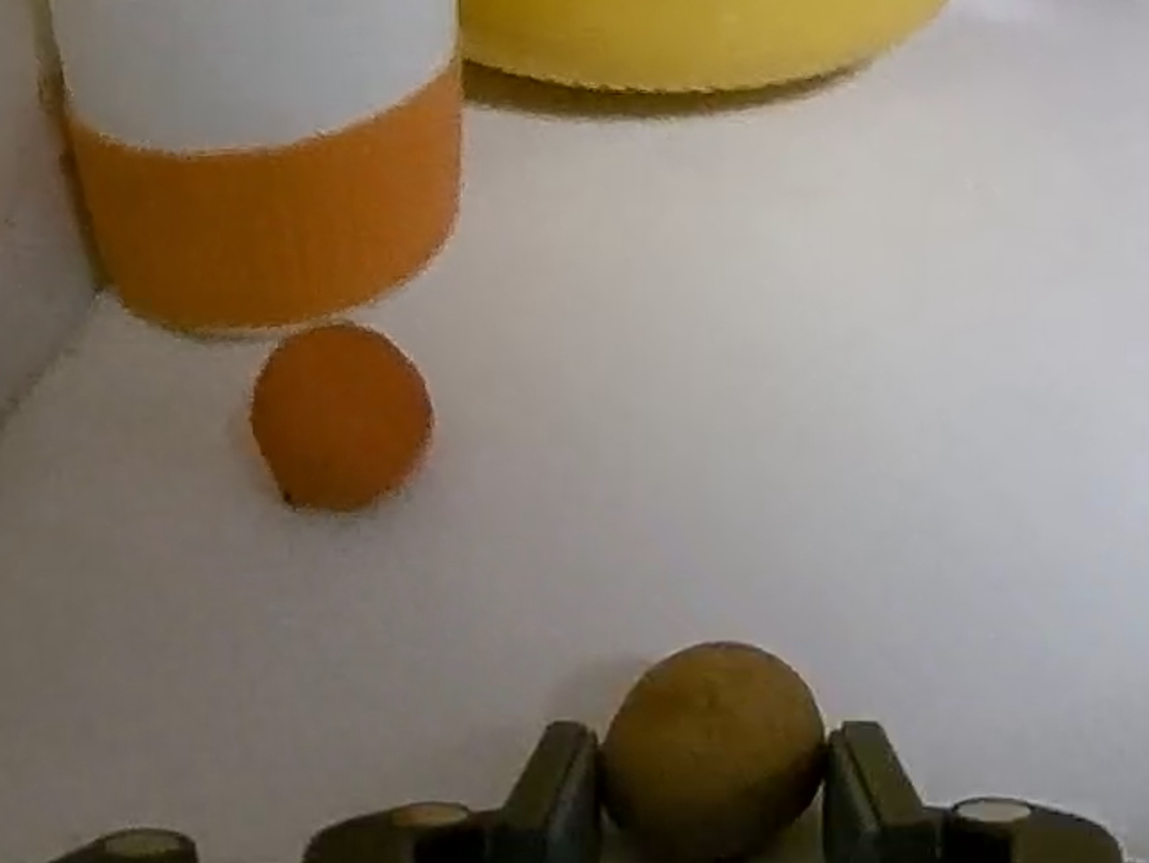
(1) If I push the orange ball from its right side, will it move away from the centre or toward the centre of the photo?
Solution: away from the centre
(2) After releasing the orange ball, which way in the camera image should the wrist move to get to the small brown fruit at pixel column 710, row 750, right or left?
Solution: right
